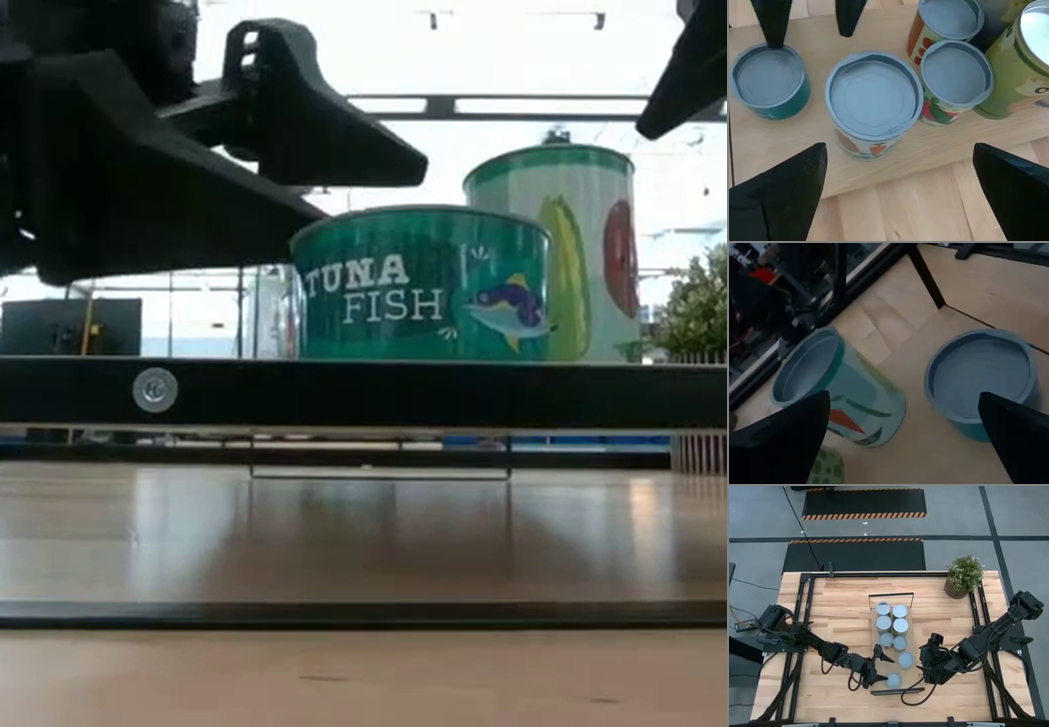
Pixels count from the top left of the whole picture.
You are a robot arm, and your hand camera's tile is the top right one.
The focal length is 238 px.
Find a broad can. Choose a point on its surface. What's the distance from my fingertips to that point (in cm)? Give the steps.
Where the fingertips would meet: pixel (904, 151), depth ≈ 10.9 cm
Broad can: pixel (871, 102), depth ≈ 15.6 cm
Ahead = object depth - fingertip depth = 15.6 - 10.9 = 4.7 cm
Right of the fingertips ≈ -1.7 cm
Down from the fingertips ≈ -2.4 cm
Straight-line distance = √(ahead² + right² + down²) = √(4.7² + (-1.7)² + (-2.4)²) = 5.5 cm
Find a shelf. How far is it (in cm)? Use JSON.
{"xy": [890, 160], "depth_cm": 22.0}
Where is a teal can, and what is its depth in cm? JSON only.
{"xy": [769, 81], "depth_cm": 20.4}
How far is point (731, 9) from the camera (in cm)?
31.0
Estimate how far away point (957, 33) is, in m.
0.221
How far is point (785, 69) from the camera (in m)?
0.210
